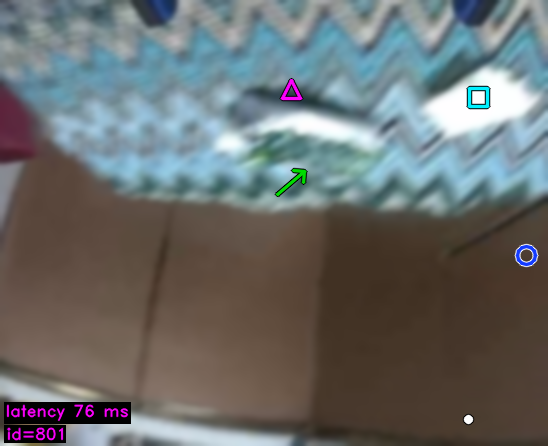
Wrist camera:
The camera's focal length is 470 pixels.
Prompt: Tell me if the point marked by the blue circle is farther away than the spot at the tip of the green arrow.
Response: Yes.

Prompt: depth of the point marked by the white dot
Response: The camera is 591mm from the point marked by the white dot.

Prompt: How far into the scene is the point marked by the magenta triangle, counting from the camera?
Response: Approximately 336mm.

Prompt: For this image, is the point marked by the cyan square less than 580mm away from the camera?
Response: Yes.

